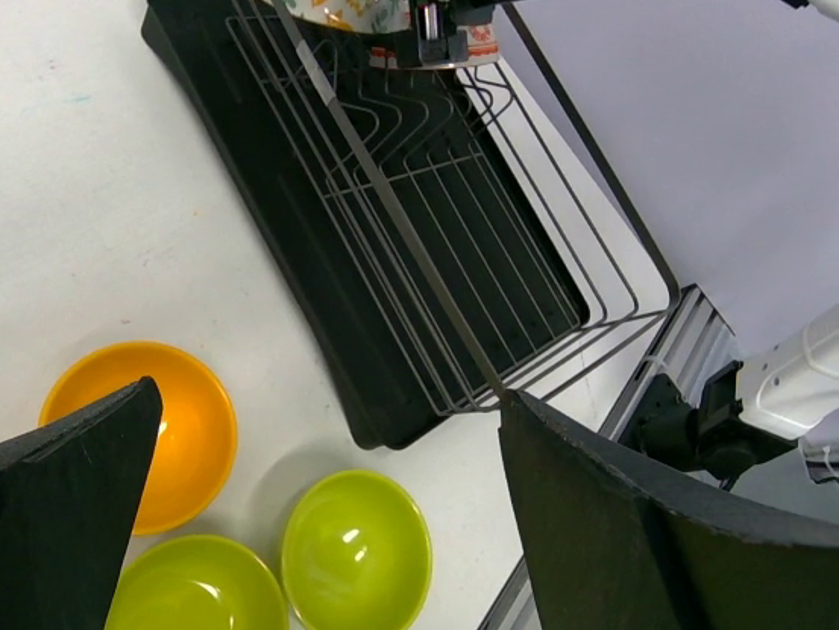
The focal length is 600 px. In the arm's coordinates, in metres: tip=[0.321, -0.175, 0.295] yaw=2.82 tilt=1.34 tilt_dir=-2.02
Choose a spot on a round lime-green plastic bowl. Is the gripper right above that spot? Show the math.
Round lime-green plastic bowl: pixel (355, 541)
Going straight down, the gripper lands at: (132, 515)
Error right in the picture ≈ 0.150 m
Error up in the picture ≈ -0.008 m
Picture right, in the arm's axes = (cos(yaw), sin(yaw)) = (cos(2.82), sin(2.82)) = (-0.949, 0.316)
Picture up, in the arm's axes = (-sin(yaw), cos(yaw)) = (-0.316, -0.949)
Move = error right × picture right + error up × picture up = 0.150 × (-0.949, 0.316) + (-0.008) × (-0.316, -0.949) = (-0.140, 0.055) m
Goal = tip + move = (0.321, -0.175) + (-0.140, 0.055) = (0.181, -0.120) m
Distance to move = √((-0.140)² + 0.055²) = 0.150 m
Lined up (within 0.02 m)? 0.150 ≥ 0.02, so no
